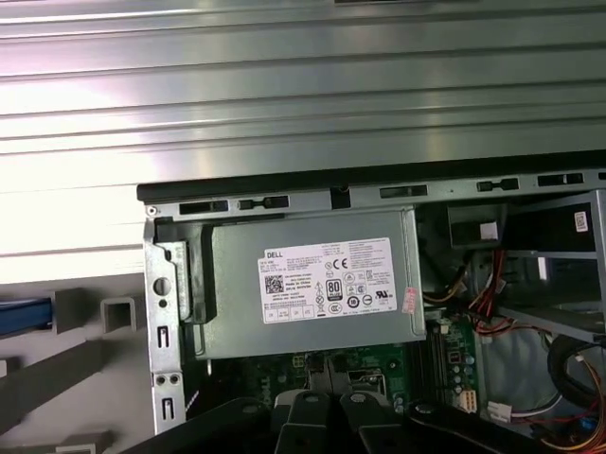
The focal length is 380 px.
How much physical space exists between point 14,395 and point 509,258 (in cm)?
41.4

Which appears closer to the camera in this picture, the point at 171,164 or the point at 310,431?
the point at 310,431

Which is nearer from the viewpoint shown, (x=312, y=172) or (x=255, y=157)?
(x=312, y=172)

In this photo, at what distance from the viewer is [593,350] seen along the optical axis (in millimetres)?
370

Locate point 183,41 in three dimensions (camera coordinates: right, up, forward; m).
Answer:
(-0.123, 0.196, 0.381)

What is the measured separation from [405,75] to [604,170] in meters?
0.224

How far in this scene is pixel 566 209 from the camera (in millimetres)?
245

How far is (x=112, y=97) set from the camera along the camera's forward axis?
14.86 inches

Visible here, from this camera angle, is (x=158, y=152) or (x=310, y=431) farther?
(x=158, y=152)

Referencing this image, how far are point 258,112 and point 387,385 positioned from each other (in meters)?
0.295

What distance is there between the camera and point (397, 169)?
20.9cm

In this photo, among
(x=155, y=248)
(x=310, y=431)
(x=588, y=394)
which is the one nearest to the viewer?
(x=310, y=431)

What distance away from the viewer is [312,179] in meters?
0.207

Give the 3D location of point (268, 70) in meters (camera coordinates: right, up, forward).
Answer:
(-0.035, 0.165, 0.381)

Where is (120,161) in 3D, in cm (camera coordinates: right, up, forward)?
(-18.3, 7.1, 37.5)

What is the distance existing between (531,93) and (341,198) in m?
0.308

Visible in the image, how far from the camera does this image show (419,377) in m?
0.348

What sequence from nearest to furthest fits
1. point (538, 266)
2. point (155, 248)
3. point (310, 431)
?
point (310, 431) → point (155, 248) → point (538, 266)

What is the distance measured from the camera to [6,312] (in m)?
0.276

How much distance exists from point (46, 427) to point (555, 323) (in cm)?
44.7

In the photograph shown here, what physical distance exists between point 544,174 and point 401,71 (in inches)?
8.70

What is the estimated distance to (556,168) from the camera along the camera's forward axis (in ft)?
0.694

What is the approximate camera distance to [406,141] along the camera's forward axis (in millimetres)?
381
